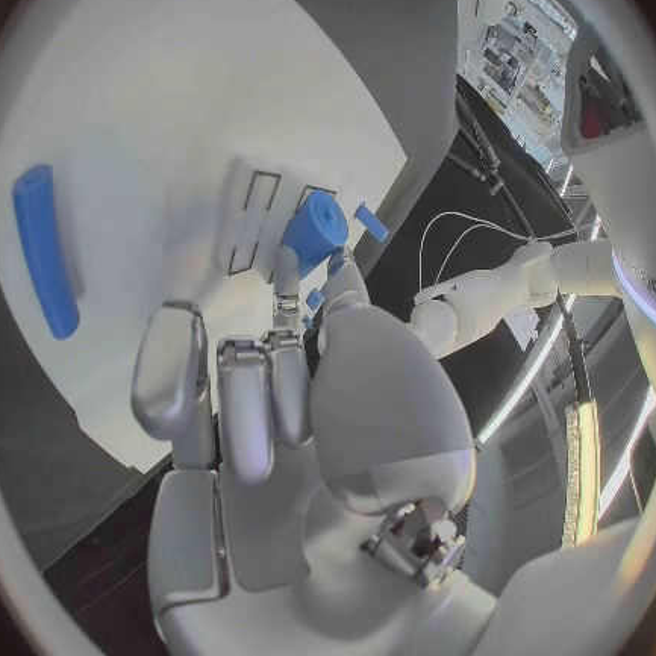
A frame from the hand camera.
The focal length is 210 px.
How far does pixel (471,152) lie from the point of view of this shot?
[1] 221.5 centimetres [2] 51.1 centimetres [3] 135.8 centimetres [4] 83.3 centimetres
2
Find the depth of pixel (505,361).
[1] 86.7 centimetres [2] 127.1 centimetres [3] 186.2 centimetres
1
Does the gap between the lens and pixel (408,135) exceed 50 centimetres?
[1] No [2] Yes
1
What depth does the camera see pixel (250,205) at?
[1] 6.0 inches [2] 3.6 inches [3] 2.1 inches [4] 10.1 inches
2
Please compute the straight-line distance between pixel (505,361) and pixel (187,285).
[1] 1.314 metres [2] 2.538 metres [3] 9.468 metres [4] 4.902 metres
1
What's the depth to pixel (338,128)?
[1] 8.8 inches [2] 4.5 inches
2
